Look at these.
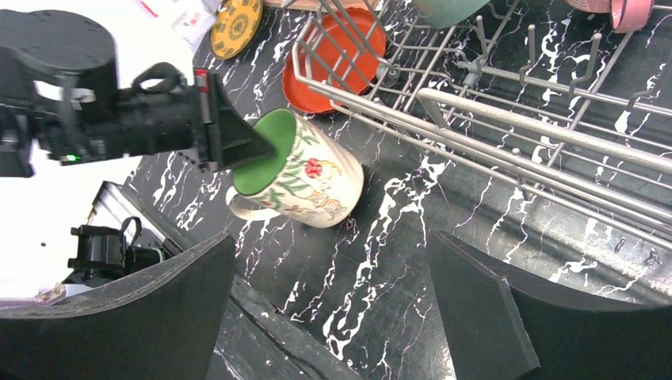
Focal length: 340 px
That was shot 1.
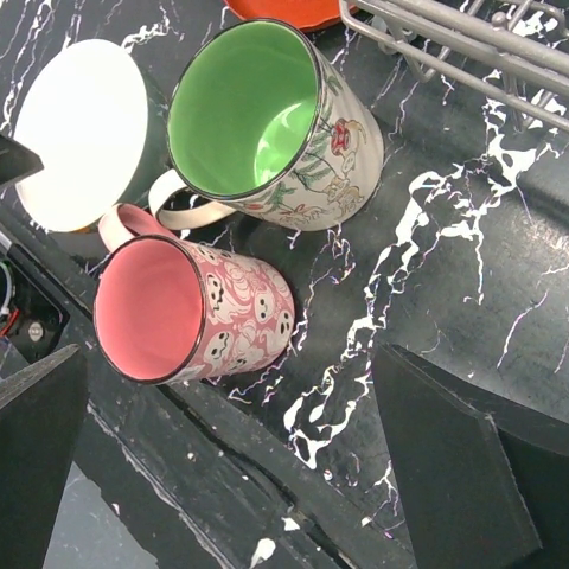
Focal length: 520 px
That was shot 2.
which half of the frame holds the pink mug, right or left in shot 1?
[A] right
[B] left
[A]
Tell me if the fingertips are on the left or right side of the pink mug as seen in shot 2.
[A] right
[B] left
[A]
